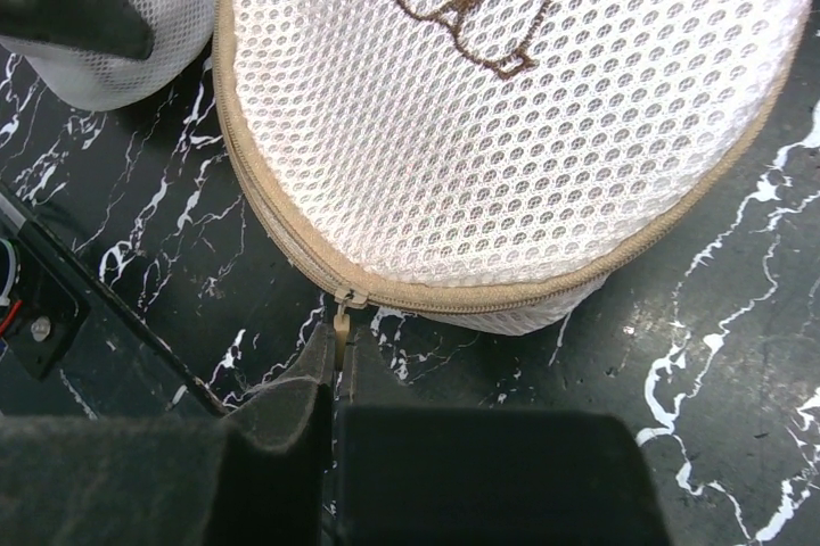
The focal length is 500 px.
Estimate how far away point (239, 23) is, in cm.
15.1
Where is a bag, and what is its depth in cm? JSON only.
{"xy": [481, 142], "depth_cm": 12.7}
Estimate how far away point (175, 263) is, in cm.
34.1
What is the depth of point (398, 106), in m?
0.135
